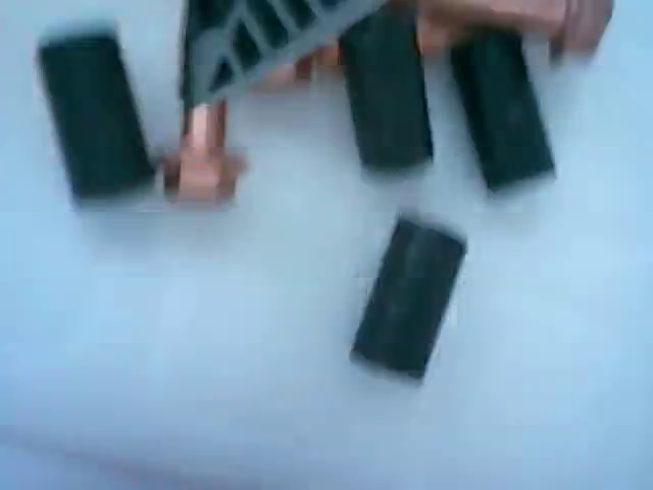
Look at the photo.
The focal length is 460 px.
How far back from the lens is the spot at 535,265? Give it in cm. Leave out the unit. 23.8
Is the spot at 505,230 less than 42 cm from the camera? yep
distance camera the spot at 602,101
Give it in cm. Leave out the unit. 23.3
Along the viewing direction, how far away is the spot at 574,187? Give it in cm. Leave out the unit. 23.6
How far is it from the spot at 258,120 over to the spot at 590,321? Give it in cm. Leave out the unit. 20.0
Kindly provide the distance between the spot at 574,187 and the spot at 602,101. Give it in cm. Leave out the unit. 4.5
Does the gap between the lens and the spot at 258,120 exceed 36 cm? nope
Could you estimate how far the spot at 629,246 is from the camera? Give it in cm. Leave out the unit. 23.4
